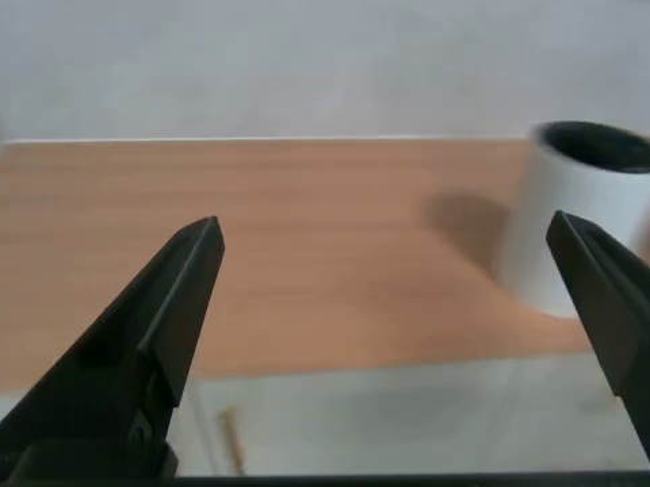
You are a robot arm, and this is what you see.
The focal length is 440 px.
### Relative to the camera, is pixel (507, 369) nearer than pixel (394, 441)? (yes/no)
Yes

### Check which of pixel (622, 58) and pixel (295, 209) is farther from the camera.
Pixel (622, 58)

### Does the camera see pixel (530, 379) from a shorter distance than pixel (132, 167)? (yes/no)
Yes

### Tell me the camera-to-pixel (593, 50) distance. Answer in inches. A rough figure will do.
Roughly 35 in

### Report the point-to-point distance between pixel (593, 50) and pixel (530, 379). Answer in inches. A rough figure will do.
Roughly 29 in

